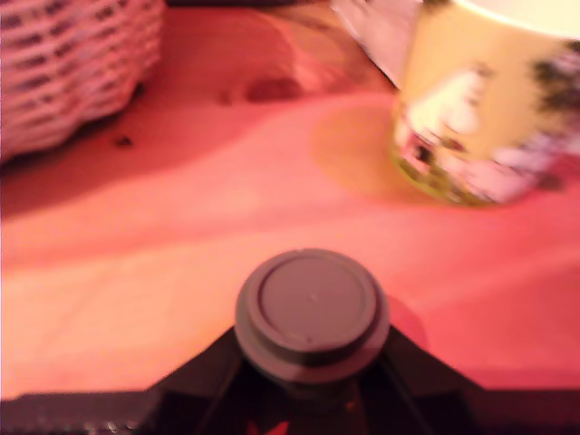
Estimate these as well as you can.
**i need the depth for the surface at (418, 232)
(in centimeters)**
Roughly 17.1cm.

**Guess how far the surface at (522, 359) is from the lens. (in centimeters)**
Depth: 13.6cm.

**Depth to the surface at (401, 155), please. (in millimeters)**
About 190mm from the camera.

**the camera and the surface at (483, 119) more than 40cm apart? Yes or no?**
No

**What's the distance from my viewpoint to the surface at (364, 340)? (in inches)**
The camera is 3.4in from the surface at (364, 340).

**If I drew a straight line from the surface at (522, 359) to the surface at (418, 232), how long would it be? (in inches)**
It's about 2.3in.

